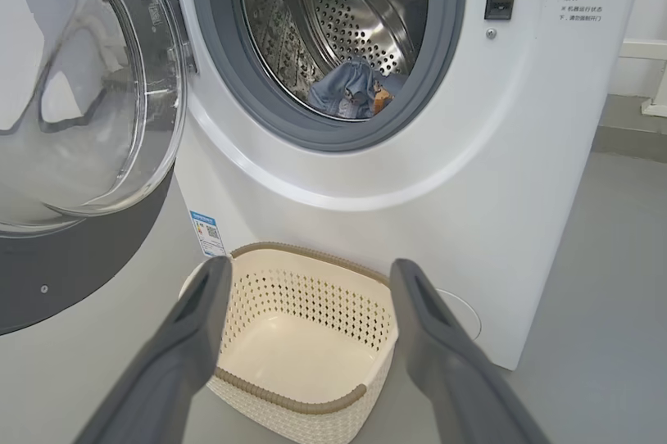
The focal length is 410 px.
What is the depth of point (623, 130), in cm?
93.9
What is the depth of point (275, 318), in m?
0.651
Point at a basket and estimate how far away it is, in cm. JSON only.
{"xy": [310, 321], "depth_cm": 63.3}
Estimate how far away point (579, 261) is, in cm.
68.9
